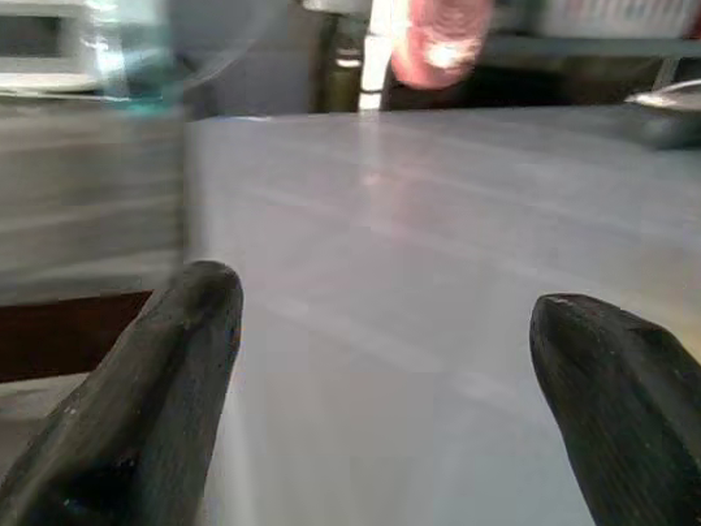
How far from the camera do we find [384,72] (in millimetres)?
596

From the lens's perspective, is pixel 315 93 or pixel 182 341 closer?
pixel 182 341

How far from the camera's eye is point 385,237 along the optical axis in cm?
33.3

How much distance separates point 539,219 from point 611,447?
313mm

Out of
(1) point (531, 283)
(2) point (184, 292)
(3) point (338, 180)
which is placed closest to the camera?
(2) point (184, 292)

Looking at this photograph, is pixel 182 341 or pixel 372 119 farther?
pixel 372 119

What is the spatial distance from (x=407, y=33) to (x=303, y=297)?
1.175 ft

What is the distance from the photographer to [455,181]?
42.7 cm

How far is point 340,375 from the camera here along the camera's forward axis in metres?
0.22

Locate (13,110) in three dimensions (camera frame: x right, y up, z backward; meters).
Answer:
(-0.369, 0.167, -0.575)

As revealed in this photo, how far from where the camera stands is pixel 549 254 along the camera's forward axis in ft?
1.04

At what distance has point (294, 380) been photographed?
21.3 cm

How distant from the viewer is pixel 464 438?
18.8 cm

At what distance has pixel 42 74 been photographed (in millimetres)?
581

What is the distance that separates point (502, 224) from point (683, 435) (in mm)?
305

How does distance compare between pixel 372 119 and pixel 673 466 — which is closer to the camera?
pixel 673 466

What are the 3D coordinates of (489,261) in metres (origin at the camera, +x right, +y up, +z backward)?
(0.081, 0.001, -0.308)

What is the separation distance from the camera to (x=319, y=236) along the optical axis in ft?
1.09

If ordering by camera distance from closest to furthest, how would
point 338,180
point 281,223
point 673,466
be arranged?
point 673,466 → point 281,223 → point 338,180

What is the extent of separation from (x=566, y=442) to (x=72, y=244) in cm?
30.5

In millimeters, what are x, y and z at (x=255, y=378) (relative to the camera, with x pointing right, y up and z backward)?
(-39, -47, -214)

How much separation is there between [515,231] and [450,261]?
68mm

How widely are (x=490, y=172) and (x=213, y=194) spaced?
0.23 m
